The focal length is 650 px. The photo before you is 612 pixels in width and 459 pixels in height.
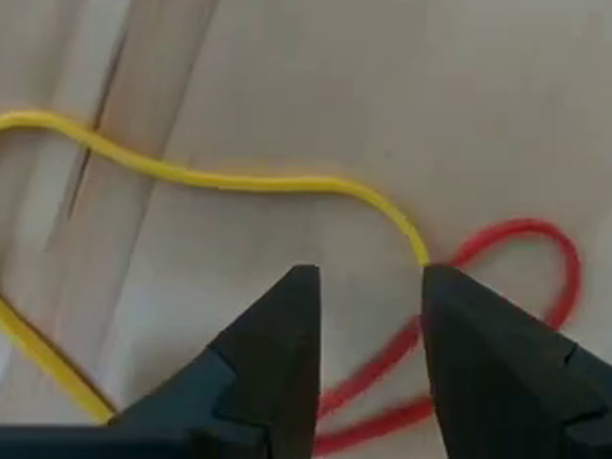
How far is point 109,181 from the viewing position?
109 millimetres

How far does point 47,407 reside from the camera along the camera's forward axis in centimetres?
12.5

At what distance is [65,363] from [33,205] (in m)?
0.031

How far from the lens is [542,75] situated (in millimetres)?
109

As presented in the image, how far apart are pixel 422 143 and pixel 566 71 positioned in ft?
0.091

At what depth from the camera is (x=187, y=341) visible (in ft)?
0.399

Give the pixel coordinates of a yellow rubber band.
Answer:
(57, 199)

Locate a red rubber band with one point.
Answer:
(526,247)

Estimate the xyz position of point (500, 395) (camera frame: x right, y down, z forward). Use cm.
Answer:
(2.2, 1.9, 7.4)

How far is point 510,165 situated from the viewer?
0.375ft

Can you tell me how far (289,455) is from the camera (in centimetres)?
7.1

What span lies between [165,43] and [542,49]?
62 mm

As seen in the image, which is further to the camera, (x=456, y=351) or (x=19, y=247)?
(x=19, y=247)

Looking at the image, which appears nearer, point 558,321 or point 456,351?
point 456,351

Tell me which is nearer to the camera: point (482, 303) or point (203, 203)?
point (482, 303)

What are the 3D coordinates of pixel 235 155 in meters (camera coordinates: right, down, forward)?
(-0.012, -0.013, 0.110)

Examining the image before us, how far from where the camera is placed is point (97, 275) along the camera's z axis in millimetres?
116

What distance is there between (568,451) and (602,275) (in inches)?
2.92

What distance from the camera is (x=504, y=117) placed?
4.36 inches
